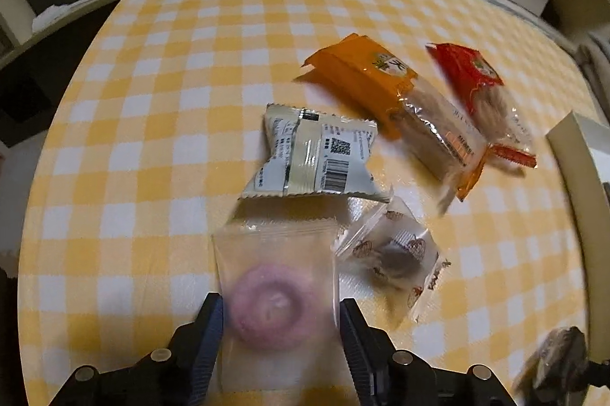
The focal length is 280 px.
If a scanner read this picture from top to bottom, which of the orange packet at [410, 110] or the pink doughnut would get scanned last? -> the pink doughnut
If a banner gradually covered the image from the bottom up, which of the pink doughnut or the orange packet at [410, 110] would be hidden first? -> the pink doughnut
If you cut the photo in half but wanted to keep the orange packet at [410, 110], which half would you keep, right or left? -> right
